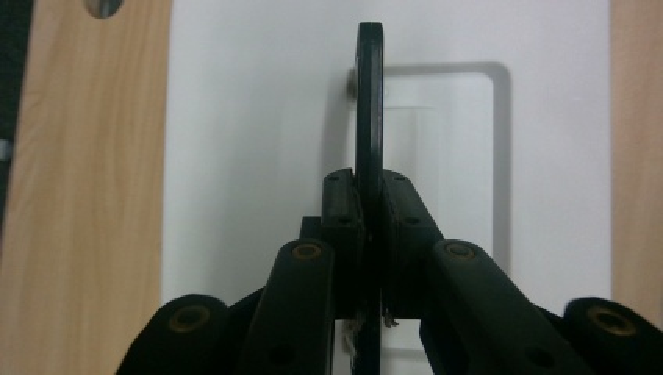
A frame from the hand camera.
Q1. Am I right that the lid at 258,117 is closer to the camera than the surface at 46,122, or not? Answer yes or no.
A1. yes

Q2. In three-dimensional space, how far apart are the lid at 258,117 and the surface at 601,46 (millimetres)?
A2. Straight-line distance, the lid at 258,117 to the surface at 601,46: 278 mm.

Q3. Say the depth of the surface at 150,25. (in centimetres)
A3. The surface at 150,25 is at a depth of 33.3 cm.

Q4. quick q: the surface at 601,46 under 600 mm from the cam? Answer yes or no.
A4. yes

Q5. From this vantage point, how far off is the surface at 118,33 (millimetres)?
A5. The surface at 118,33 is at a depth of 340 mm.

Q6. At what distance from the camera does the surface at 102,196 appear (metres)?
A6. The z-distance from the camera to the surface at 102,196 is 0.338 m.

